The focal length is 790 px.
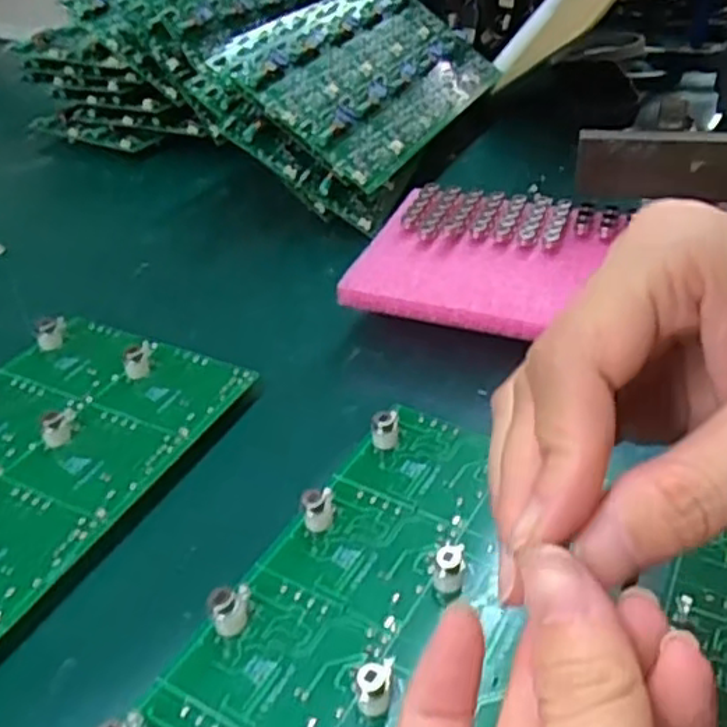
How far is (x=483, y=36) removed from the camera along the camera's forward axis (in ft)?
2.232

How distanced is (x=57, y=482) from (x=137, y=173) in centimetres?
31.5

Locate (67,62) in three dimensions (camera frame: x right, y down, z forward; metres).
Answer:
(-0.204, -0.209, 0.550)

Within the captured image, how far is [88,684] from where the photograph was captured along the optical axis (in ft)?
0.807

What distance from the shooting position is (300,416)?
34.8cm

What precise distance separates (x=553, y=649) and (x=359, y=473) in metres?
0.161

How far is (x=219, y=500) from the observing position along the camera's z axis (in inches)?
12.33

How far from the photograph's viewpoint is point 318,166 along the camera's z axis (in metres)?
0.459

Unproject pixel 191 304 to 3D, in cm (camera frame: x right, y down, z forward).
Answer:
(-8.8, -3.1, 41.5)

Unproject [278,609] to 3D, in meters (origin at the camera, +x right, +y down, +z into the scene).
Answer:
(-0.026, 0.077, 0.256)

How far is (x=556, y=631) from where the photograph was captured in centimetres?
14.6

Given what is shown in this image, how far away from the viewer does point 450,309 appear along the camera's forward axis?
35.0 cm

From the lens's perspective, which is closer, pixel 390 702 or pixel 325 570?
pixel 390 702

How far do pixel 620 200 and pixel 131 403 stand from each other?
0.844 feet

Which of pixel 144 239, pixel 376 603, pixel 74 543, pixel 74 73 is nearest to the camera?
pixel 376 603

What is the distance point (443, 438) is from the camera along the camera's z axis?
12.37 inches

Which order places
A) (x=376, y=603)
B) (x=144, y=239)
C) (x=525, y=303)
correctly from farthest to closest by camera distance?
(x=144, y=239), (x=525, y=303), (x=376, y=603)

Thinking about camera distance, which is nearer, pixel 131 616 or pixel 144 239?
pixel 131 616

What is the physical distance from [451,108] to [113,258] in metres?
0.247

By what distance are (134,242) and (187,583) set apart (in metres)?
0.248

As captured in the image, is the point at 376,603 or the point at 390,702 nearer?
the point at 390,702

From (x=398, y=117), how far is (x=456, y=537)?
1.013ft

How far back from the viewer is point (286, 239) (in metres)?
0.492
